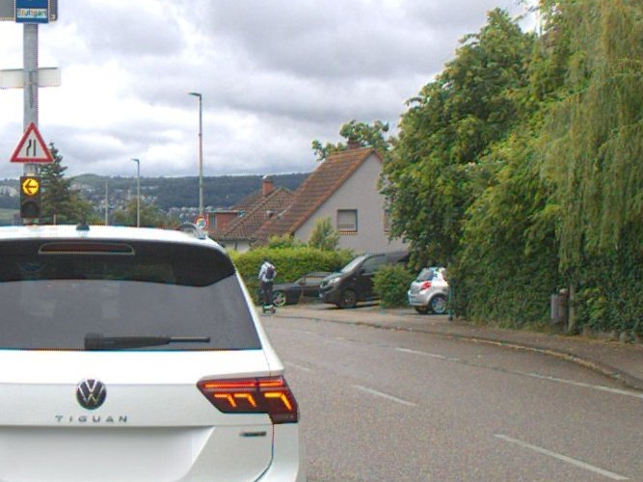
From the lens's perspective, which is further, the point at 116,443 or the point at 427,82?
the point at 427,82

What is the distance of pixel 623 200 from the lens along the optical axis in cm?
2731

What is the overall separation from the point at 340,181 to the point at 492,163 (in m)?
37.1

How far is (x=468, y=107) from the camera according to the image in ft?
139

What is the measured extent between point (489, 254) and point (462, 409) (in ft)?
73.4

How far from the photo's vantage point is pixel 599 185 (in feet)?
92.5

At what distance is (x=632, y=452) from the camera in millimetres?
13506

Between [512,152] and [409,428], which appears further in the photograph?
[512,152]

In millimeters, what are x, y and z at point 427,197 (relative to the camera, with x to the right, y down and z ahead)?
(2765, -1106, 41905)

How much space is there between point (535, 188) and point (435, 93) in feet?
26.7

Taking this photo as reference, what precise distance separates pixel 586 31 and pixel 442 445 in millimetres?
17346

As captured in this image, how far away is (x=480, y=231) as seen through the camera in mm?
36431

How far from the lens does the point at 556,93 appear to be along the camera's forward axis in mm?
35047

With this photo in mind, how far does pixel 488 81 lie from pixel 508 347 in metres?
11.7

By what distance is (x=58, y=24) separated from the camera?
28.5m

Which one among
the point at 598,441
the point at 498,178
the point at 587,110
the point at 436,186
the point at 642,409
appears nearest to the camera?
the point at 598,441

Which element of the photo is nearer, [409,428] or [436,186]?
[409,428]

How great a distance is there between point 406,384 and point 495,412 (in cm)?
371

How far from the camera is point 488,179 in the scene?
37054mm

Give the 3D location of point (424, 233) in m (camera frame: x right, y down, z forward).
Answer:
(2.69, -0.18, 42.20)

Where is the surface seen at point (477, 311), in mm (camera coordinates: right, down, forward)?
(3960, 1749, 40969)

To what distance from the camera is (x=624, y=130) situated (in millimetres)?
26978

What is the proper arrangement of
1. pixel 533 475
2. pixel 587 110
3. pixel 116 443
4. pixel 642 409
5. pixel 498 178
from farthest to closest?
pixel 498 178 > pixel 587 110 > pixel 642 409 > pixel 533 475 > pixel 116 443
